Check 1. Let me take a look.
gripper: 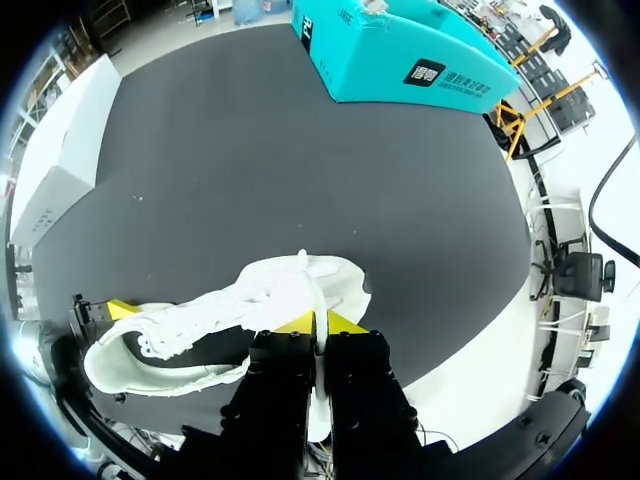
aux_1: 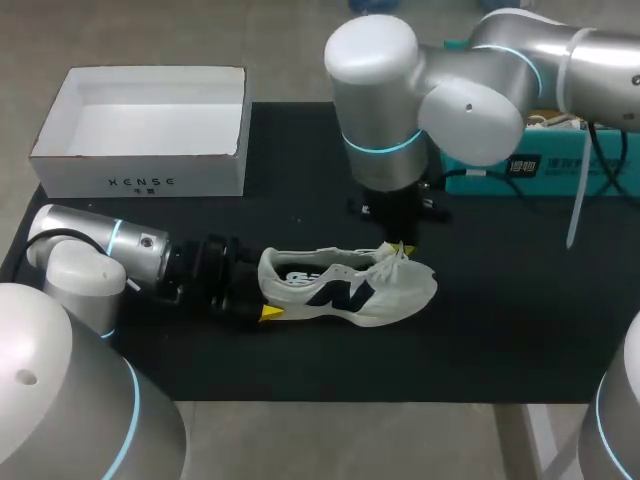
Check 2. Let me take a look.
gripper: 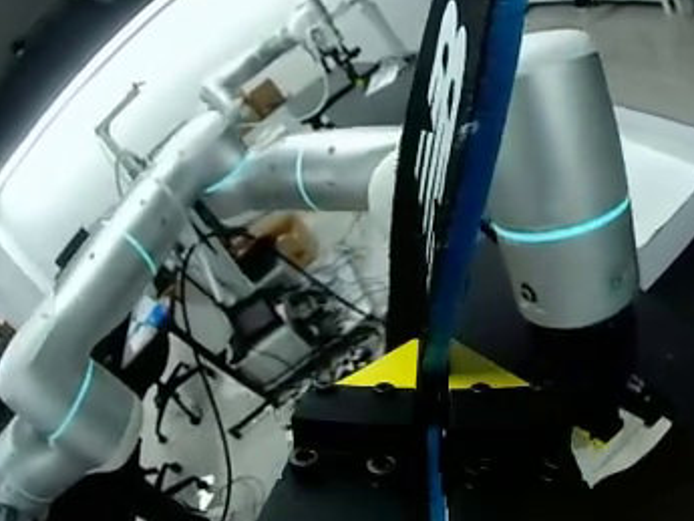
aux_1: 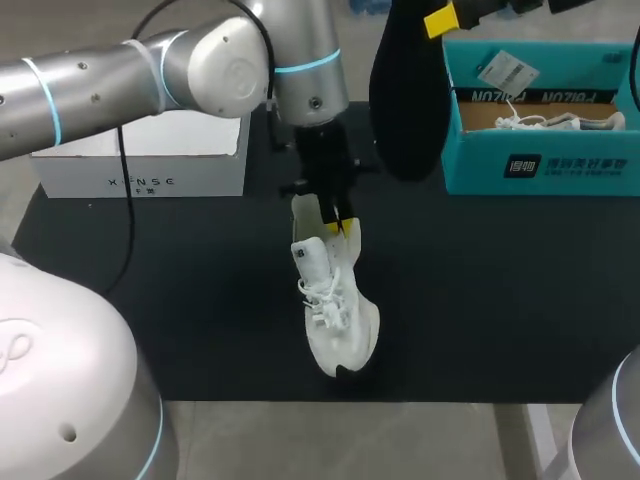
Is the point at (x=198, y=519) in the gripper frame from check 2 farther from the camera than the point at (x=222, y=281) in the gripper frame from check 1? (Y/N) Y.
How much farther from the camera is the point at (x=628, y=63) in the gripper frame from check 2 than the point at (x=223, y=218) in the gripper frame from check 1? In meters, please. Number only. 1.98
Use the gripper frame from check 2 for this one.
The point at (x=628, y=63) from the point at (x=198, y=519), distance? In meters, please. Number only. 3.78
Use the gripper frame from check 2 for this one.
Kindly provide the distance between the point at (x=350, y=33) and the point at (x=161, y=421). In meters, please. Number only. 3.87
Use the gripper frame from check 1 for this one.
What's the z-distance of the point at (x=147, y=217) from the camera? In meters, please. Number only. 0.20
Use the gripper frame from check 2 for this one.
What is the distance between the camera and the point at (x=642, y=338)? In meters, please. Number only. 0.51
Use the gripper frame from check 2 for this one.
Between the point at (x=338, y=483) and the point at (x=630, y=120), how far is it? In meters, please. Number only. 0.91
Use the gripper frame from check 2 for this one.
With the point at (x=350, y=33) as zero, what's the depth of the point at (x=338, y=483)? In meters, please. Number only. -3.75
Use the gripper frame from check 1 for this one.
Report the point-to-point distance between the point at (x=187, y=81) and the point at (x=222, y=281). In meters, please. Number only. 0.33
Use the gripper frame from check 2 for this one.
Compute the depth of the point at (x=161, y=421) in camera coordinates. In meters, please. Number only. 2.84
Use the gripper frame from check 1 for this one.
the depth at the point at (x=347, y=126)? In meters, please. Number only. 0.26
